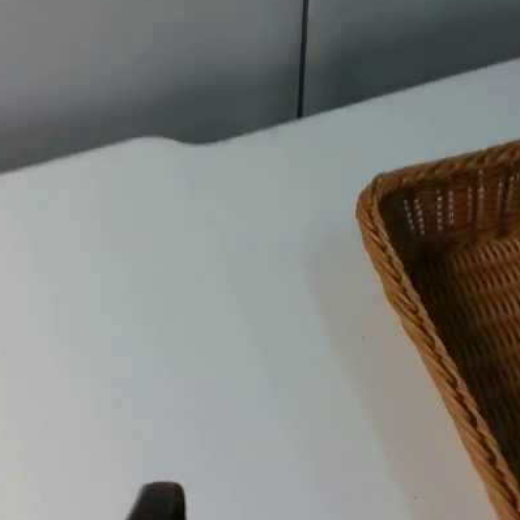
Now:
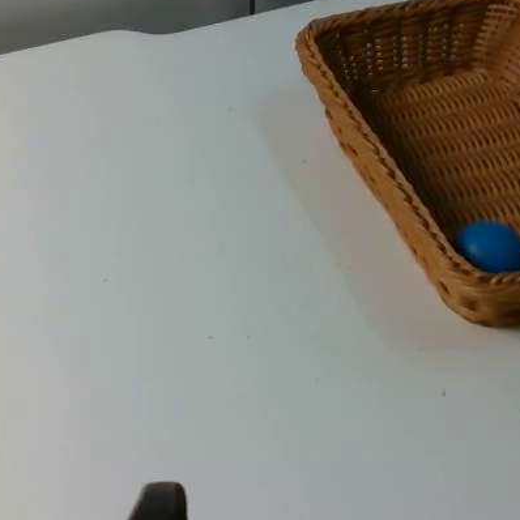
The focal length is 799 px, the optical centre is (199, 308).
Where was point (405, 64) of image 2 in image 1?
[480, 217]
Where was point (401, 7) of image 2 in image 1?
[481, 158]
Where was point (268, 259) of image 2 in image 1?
[320, 483]
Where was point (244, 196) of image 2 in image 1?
[292, 387]
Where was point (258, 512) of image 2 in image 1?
out of view
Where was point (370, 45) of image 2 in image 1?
[442, 198]
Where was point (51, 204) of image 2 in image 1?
[74, 389]
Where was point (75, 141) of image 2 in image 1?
[101, 297]
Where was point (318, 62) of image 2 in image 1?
[381, 240]
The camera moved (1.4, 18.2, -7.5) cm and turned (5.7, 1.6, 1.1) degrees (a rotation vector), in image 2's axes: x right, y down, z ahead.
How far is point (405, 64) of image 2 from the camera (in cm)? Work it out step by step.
Same point in image 1: (480, 217)
Lens distortion: small
With the camera's turn undone = (480, 217) rotated by (-5.7, -1.6, -1.1) degrees = (452, 292)
Disparity in y = 292 - 64 = 228 px
Pixels from centre = 292 - 308 = -16 px
Depth = (focal length * move down - pixels from centre * move ahead) / disparity = (799 * 18.2 - (-16) * (-7.5)) / 228 = (14541.8 - 120) / 228 = 14421.8 / 228 = 63.3 cm
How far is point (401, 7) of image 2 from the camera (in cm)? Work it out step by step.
Same point in image 1: (481, 158)
Lens distortion: small
With the camera's turn undone = (481, 158) rotated by (-5.7, -1.6, -1.1) degrees = (450, 235)
Disparity in y = 235 - 7 = 228 px
Pixels from centre = 235 - 308 = -73 px
Depth = (focal length * move down - pixels from centre * move ahead) / disparity = (799 * 18.2 - (-73) * (-7.5)) / 228 = (14541.8 - 547.5) / 228 = 13994.3 / 228 = 61.4 cm
